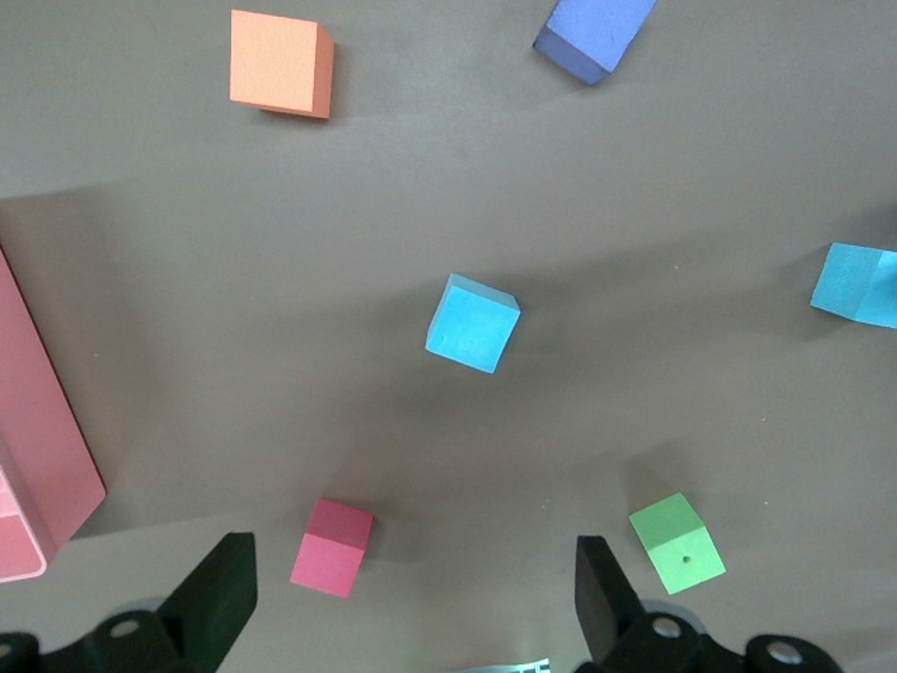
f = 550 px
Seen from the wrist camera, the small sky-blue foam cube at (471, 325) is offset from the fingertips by 2.5 cm right.
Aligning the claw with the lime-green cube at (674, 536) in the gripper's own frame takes 22.2 cm right and 15.4 cm down.
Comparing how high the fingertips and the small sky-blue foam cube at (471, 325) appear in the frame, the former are lower.
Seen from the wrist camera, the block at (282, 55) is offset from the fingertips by 11.2 cm left.
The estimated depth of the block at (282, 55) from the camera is 38.4 cm.
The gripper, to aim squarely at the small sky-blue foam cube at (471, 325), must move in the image up.
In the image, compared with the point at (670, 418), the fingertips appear lower.
